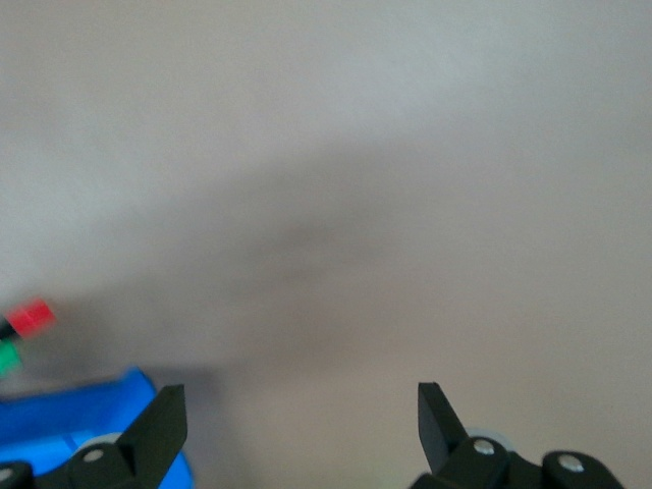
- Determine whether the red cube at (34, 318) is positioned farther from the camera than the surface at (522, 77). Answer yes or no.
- yes
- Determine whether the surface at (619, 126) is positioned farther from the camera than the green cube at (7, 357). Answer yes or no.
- no
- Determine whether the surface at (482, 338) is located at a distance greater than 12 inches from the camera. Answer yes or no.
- yes
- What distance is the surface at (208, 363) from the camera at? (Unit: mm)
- 624 millimetres
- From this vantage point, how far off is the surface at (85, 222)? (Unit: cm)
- 56.3 centimetres
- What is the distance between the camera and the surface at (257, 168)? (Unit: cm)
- 51.4 centimetres
